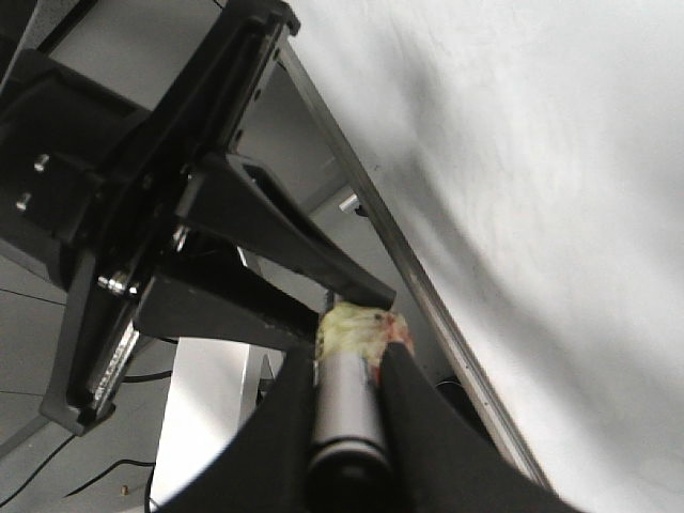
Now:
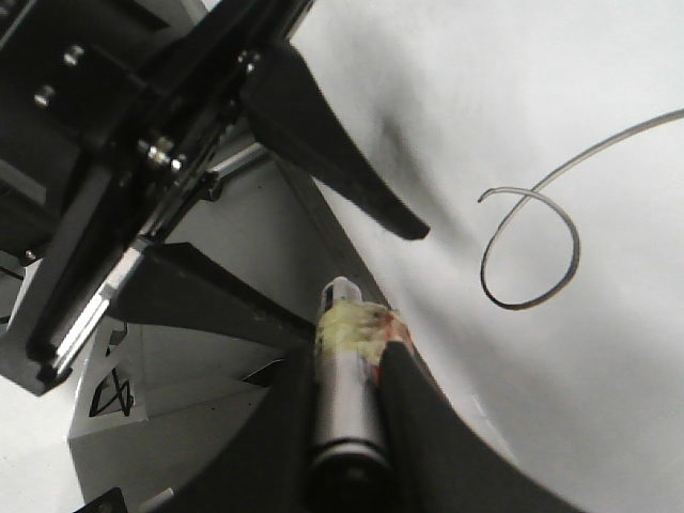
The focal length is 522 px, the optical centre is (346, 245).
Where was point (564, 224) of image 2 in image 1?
out of view
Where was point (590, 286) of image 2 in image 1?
out of view
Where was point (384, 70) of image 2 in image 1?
[465, 128]
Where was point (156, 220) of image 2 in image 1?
moved
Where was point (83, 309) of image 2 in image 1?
moved
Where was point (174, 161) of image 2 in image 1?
moved
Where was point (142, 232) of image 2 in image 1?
moved
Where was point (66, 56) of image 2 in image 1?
moved
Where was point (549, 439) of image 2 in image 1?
out of view
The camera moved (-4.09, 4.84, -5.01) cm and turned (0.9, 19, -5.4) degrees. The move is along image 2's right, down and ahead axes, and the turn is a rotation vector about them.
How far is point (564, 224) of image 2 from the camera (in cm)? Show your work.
In image 1: out of view, so can't triangulate
Depth by eye ≈ 20.9 cm
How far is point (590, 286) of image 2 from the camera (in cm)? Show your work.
In image 1: out of view, so can't triangulate
Depth by eye ≈ 20.4 cm
